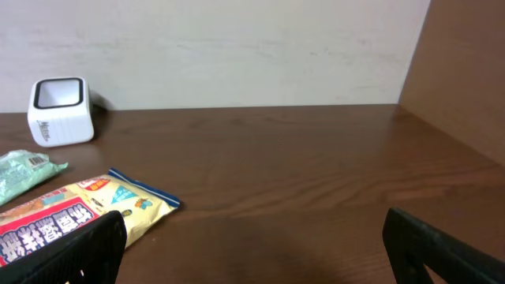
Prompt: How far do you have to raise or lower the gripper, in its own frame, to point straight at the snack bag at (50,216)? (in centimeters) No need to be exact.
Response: 11cm down

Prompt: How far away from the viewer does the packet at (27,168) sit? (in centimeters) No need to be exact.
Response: 34cm

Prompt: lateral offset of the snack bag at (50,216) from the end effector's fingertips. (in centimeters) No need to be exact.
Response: 20cm to the left

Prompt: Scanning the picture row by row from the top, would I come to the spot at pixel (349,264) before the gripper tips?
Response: no

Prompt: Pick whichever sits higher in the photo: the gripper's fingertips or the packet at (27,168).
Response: the packet at (27,168)

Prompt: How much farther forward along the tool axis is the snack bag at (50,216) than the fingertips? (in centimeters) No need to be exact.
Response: 13cm

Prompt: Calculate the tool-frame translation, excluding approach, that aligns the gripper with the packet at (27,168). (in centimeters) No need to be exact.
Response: 30cm to the left, then 11cm down

